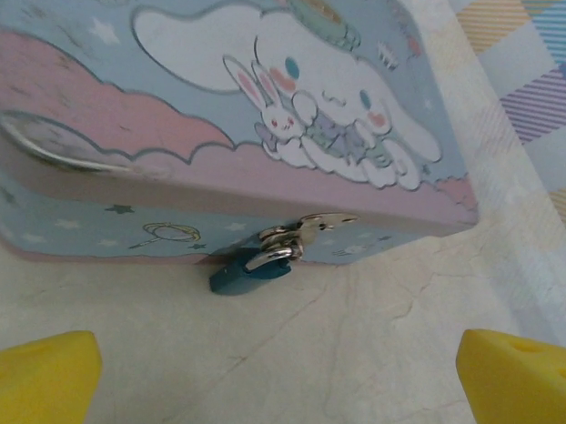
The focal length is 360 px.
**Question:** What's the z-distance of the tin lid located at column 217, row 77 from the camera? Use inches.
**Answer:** 3.4 inches

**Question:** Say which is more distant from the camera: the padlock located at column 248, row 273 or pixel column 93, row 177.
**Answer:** the padlock located at column 248, row 273

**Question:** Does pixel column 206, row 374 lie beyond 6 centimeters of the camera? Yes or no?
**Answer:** yes

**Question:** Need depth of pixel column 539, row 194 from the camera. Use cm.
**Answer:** 50.6 centimeters

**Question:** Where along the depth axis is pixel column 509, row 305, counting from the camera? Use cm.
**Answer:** 31.7 centimeters

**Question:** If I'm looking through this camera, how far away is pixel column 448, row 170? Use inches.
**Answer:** 6.0 inches

